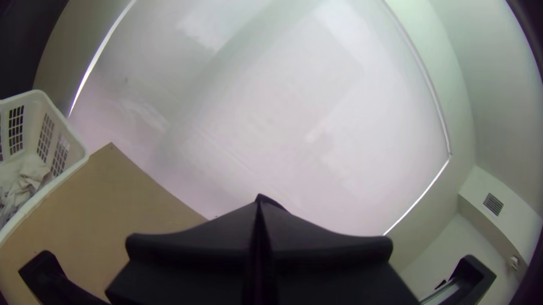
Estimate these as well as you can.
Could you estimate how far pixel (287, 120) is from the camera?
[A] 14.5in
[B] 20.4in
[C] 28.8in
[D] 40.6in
C
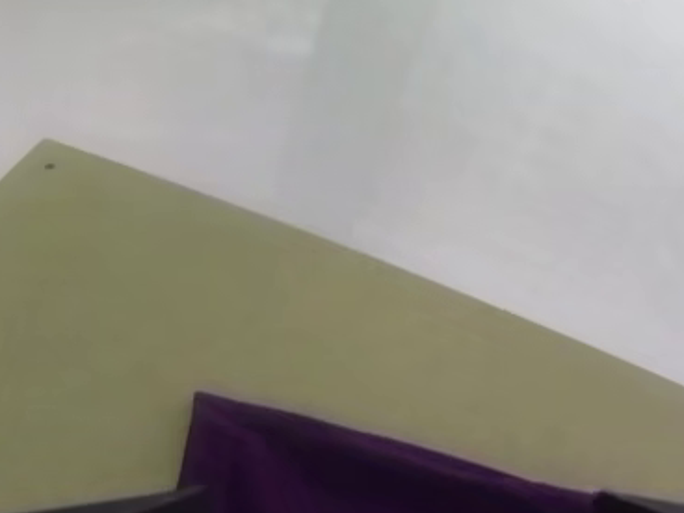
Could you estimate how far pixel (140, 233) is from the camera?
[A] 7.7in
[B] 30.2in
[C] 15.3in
C
